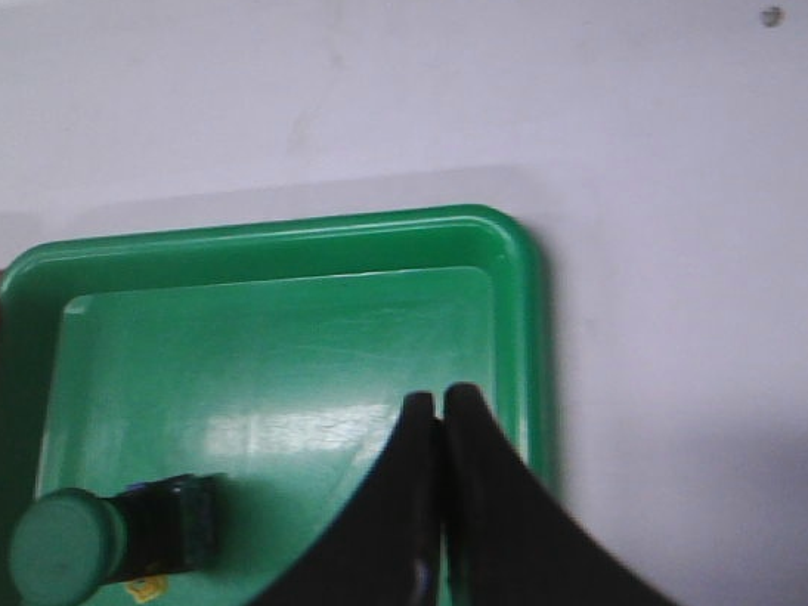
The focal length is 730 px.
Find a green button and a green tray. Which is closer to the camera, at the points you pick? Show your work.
Green button: at (67, 547), depth ≈ 24.0 cm
Green tray: at (248, 355), depth ≈ 33.3 cm
Comparison: 24.0 < 33.3
Closer: green button
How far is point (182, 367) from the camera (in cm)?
33.9
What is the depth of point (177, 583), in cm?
30.9
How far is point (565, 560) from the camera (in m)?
0.068
